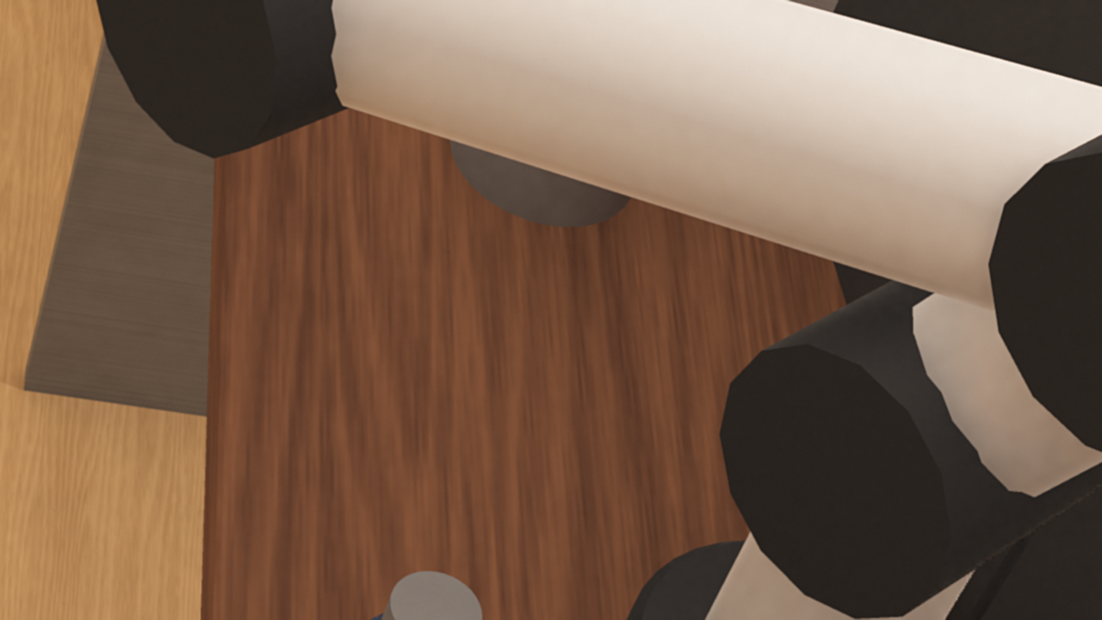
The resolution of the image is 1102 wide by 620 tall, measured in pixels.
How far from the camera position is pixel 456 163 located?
1.255 metres

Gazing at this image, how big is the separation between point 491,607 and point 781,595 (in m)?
0.136

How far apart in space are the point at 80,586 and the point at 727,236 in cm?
77.7

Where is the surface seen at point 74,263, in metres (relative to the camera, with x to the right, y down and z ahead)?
(-0.312, -0.031, 1.931)

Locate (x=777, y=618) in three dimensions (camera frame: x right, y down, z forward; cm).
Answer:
(7.8, 10.6, 100.7)

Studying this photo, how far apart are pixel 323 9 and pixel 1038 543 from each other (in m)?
0.347

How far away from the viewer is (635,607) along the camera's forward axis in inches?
42.11

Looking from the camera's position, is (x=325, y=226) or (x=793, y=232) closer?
(x=793, y=232)

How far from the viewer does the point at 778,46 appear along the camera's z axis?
0.897 meters

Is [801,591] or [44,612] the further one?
[44,612]

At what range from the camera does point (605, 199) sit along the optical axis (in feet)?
4.084

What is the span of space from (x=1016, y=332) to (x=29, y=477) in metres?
1.210

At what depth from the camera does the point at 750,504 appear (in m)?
0.972

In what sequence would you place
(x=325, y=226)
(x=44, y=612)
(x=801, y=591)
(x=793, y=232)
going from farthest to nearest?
(x=44, y=612) > (x=325, y=226) > (x=801, y=591) > (x=793, y=232)

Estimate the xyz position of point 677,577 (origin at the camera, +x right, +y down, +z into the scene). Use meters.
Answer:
(0.047, 0.098, 1.081)

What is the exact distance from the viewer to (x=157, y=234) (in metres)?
1.917

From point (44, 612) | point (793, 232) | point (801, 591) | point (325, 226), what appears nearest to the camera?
point (793, 232)

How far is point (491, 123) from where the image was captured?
94.6 cm

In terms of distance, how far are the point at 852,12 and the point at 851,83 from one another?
40.4 centimetres

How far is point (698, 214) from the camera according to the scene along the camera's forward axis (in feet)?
3.054

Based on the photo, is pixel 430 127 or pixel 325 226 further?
pixel 325 226

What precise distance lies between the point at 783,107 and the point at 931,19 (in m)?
0.333

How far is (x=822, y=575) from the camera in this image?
959 millimetres
